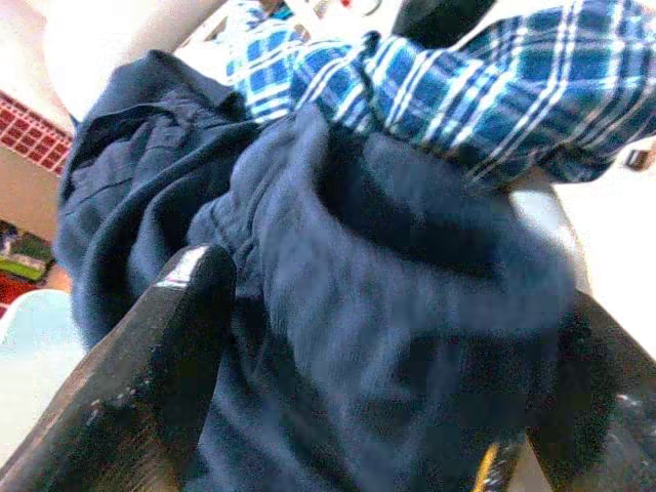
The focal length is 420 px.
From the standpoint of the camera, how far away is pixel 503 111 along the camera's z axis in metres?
0.13

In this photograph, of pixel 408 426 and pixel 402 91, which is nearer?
pixel 408 426

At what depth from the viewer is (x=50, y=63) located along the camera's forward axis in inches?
27.17

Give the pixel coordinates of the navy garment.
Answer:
(391, 256)

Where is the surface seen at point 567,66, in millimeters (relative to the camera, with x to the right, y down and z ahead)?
(74, -57, 129)

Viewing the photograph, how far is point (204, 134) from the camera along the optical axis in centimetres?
16.4

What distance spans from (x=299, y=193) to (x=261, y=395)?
0.05m

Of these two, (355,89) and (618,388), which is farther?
(355,89)

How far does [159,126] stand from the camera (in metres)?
0.18

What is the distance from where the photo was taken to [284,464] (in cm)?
9.3

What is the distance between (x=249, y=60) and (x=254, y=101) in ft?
0.08

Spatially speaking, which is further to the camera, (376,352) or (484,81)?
(484,81)

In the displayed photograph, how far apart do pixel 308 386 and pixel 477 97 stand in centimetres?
10.4

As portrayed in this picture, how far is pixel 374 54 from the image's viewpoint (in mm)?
153

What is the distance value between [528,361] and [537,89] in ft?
0.31

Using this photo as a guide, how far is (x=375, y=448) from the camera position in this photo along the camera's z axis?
0.07m

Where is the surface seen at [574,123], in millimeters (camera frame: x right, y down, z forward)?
(77, -40, 131)

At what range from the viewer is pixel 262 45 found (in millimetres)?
194
